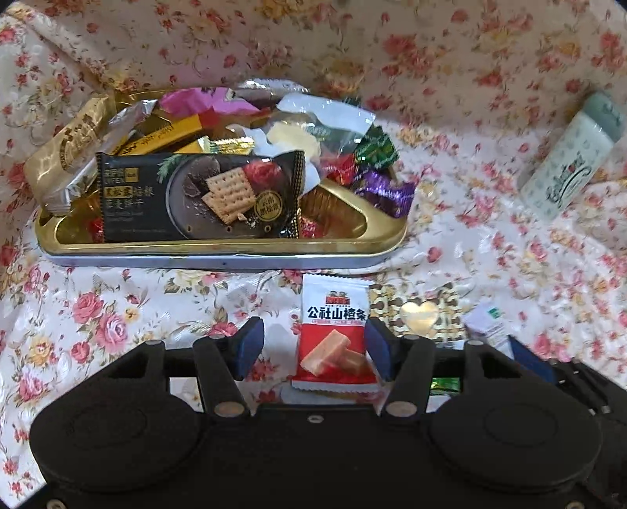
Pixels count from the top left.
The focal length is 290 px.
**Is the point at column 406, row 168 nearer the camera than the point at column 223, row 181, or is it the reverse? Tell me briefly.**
That's the point at column 223, row 181.

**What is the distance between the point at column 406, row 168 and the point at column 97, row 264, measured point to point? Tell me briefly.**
The distance is about 0.291 m.

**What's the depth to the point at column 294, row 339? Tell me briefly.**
Roughly 0.177 m.

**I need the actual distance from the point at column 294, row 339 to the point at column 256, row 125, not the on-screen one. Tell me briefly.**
It comes to 0.156 m.

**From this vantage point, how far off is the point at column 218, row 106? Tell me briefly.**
About 0.209 m.

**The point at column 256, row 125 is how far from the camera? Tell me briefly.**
It's roughly 0.202 m from the lens.

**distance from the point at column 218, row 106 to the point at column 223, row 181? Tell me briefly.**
The distance is about 0.094 m.

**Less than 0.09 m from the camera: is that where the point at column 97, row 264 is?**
No

